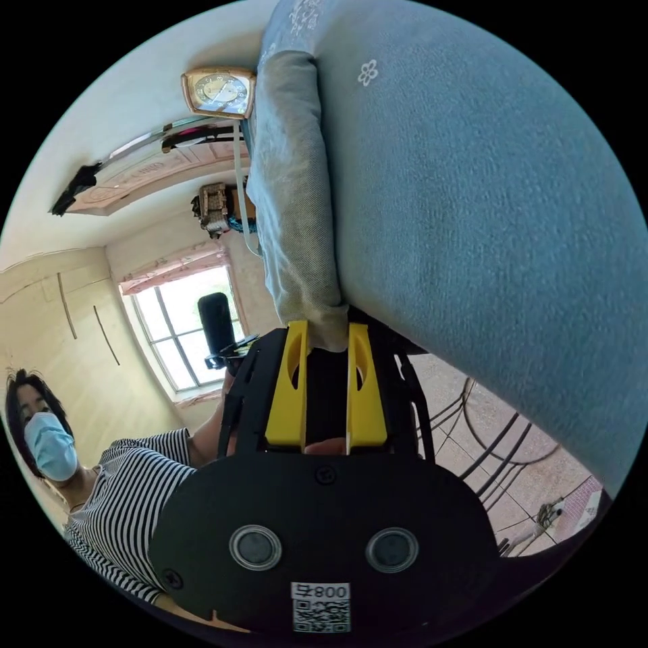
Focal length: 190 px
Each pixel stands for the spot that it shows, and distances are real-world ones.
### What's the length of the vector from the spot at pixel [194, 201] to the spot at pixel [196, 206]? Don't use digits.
Nine centimetres

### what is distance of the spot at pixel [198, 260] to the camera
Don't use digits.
Three hundred eight centimetres

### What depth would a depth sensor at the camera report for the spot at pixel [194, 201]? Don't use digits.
Two hundred nine centimetres

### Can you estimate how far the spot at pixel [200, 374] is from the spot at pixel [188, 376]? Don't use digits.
Forty-one centimetres

